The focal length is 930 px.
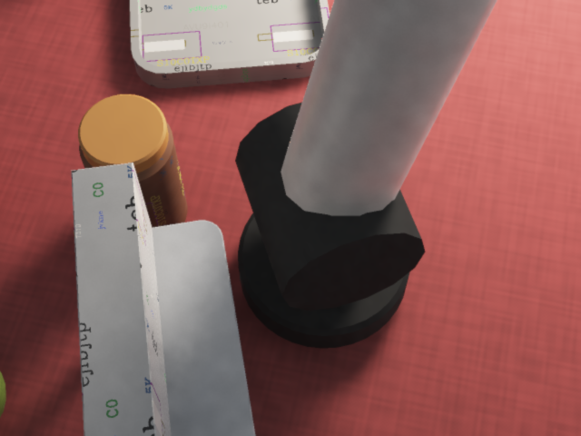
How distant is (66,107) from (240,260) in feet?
0.78

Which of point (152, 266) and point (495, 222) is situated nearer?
point (152, 266)

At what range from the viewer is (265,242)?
25.96 inches

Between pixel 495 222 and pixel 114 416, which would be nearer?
pixel 114 416

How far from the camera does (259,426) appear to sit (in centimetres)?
71.4

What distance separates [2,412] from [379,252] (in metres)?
0.31

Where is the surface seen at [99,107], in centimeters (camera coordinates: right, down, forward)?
(-14.1, -8.2, 69.6)

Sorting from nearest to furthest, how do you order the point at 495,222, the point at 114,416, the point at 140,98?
the point at 114,416 < the point at 140,98 < the point at 495,222

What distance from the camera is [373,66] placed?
496 millimetres

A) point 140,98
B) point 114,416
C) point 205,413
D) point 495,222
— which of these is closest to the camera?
point 114,416

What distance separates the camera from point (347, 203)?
0.60m

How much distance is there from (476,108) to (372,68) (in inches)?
14.94

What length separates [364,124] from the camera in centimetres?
53.3

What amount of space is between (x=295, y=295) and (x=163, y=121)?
163mm

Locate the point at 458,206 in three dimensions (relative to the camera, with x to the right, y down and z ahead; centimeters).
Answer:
(14.6, -1.0, 80.5)

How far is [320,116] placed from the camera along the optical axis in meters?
0.55

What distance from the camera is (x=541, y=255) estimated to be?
0.78 metres

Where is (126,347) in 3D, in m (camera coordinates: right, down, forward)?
(-0.090, 0.071, 0.517)

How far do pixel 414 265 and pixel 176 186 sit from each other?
0.656ft

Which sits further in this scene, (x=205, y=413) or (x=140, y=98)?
(x=140, y=98)

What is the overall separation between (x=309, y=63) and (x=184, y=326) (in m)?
0.33

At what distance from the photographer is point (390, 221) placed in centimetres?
62.0

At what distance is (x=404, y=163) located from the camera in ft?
1.89
